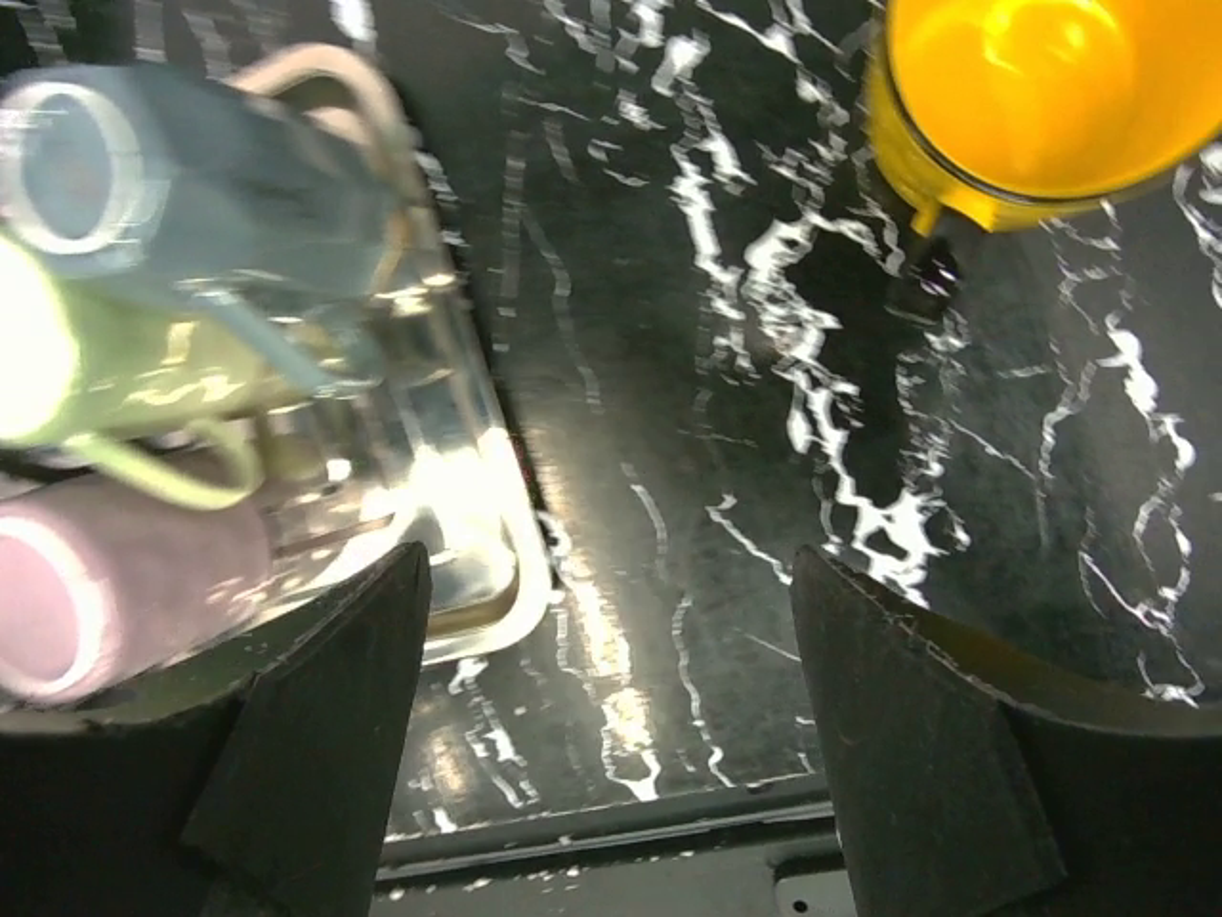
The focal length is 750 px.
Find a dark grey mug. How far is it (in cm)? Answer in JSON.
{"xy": [167, 190], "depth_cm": 21.0}
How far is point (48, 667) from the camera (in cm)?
28.4
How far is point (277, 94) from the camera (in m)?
0.301
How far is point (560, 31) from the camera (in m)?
0.280
